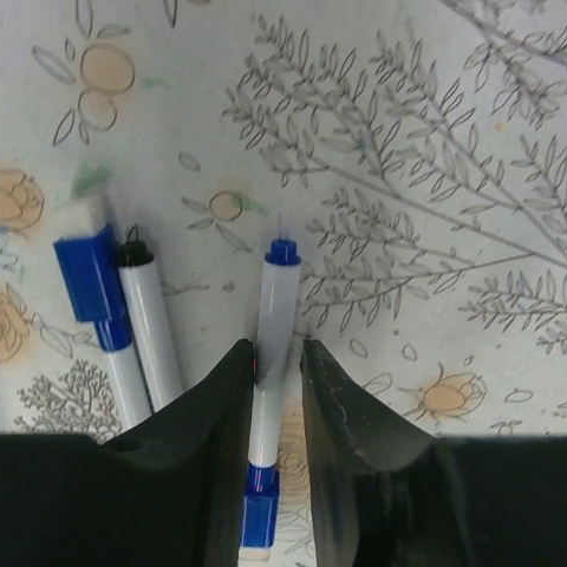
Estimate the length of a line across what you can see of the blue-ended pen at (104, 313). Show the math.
True size ≈ 1.2 cm
Endpoints: (79, 321), (126, 307)
Size in pixels = √((126 − 79)² + (321 − 307)²) = 49 px
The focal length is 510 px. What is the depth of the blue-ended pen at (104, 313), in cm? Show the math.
Depth = focal length × true size ÷ size in pixels = 510 × 1.2 ÷ 49 = 12.5 cm
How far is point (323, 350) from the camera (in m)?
0.133
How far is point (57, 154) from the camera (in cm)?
12.9
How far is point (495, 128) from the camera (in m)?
0.127
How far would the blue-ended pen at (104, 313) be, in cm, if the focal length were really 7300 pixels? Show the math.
Depth = focal length × true size ÷ size in pixels = 7300 × 1.2 ÷ 49 = 178.8 cm
